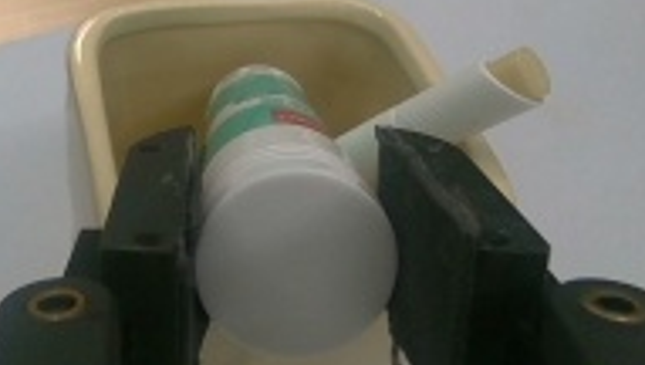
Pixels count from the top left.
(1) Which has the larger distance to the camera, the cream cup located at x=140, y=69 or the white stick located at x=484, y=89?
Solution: The cream cup.
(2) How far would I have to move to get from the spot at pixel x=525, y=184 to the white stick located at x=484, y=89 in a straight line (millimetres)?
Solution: About 177 mm.
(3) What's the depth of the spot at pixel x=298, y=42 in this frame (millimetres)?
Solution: About 186 mm.
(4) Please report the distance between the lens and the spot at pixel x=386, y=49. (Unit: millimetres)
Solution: About 182 mm.
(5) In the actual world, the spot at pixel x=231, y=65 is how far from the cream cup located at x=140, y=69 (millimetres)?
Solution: About 24 mm.
